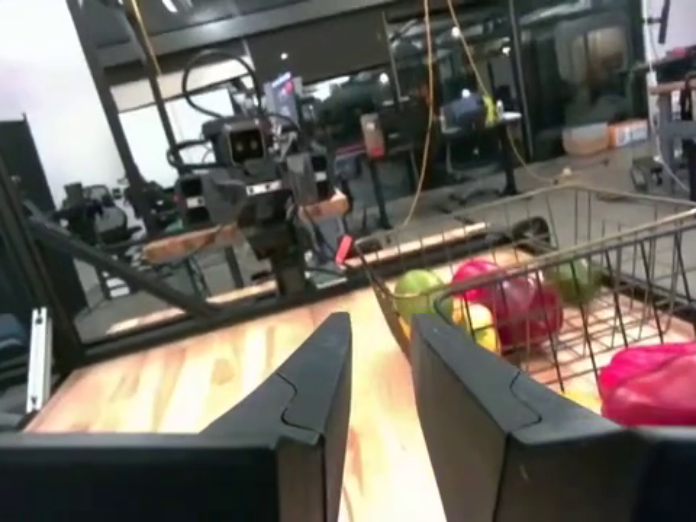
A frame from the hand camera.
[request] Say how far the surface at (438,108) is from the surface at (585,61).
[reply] Straight line: 1.64m.
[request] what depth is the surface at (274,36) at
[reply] The camera is 4.33m from the surface at (274,36).
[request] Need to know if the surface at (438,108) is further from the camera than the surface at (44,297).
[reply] Yes
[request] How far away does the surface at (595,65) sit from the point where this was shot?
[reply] Its depth is about 4.70m.
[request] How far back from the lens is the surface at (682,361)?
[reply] The depth is 0.28m.
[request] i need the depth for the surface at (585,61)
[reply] Depth: 4.70m.
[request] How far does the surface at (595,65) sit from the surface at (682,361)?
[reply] It's about 5.37m.
